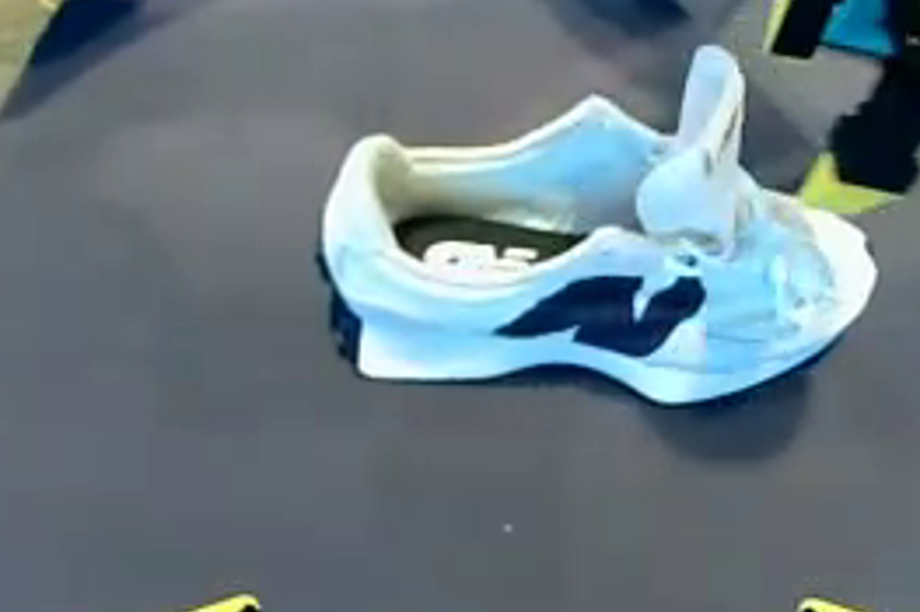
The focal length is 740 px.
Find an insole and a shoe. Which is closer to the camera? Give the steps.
Insole: pixel (439, 239), depth: about 36.5 cm
Shoe: pixel (603, 246), depth: about 30.6 cm
Depths: 30.6 < 36.5
Closer to the camera: shoe
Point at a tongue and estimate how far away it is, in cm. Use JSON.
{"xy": [687, 201], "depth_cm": 30.5}
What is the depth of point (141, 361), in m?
0.369
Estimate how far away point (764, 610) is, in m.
0.340
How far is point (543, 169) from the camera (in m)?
0.345
